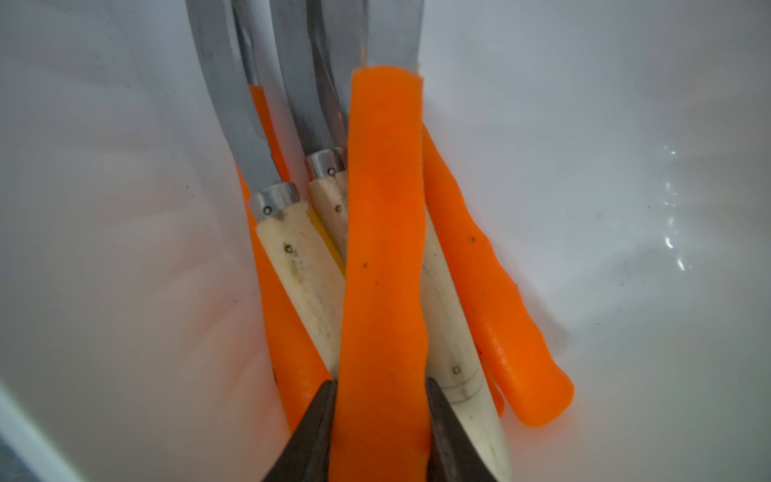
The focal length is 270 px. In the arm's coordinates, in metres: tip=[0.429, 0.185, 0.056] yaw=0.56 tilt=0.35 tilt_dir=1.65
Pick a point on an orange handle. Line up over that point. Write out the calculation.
Orange handle: at (536, 387)
Where the gripper would land: (380, 394)
Offset right in the image ≈ 0.077 m
Offset up in the image ≈ -0.017 m (measured in the arm's xy plane; from this camera angle, the point appears above the landing spot)
Image right, in the arm's axes = (cos(yaw), sin(yaw)) = (cos(0.56), sin(0.56)) = (0.847, 0.531)
Image up, in the arm's axes = (-sin(yaw), cos(yaw)) = (-0.531, 0.847)
Move = offset right × image right + offset up × image up = 0.077 × (0.847, 0.531) + (-0.017) × (-0.531, 0.847) = (0.074, 0.026) m
Goal = tip + move = (0.429, 0.185) + (0.074, 0.026) = (0.503, 0.211) m
Distance to move = √(0.074² + 0.026²) = 0.078 m
Already lined up (within 0.02 m)? 0.078 ≥ 0.02, so no
